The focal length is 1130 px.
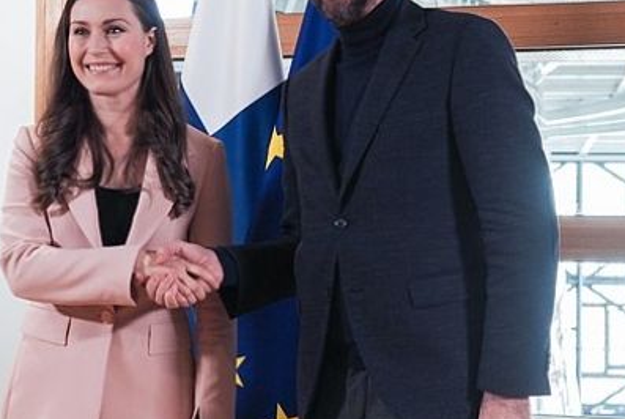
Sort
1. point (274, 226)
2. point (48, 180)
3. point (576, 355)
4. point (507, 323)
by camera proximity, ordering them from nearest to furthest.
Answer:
point (507, 323) → point (48, 180) → point (274, 226) → point (576, 355)

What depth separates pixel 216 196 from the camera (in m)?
2.00

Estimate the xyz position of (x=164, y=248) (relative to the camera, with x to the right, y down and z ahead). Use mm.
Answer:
(-244, 64, 1852)

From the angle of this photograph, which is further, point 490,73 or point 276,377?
point 276,377

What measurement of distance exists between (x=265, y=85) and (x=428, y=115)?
87cm

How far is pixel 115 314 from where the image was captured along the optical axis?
1.89 m

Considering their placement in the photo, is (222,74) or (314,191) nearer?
(314,191)

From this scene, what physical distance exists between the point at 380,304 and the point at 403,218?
134 millimetres

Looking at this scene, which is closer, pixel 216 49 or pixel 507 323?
pixel 507 323

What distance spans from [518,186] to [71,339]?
795 millimetres

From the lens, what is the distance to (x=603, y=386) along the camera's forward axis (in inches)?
111

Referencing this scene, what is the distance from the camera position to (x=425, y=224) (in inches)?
65.8

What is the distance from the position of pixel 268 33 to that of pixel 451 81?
908 mm

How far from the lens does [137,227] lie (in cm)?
188

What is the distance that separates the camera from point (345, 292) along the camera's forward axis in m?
1.73

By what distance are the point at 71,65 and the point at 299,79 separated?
403 mm

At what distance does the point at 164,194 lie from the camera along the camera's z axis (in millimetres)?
1900

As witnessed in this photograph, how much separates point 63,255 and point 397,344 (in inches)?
22.1

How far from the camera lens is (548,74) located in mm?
2790

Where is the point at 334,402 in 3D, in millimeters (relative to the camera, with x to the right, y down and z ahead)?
(34, 300, 1768)

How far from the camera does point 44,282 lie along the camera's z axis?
1822 millimetres

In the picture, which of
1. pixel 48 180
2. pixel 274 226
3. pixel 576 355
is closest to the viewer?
pixel 48 180

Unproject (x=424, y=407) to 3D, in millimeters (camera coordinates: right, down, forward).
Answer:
(162, 287, 1652)
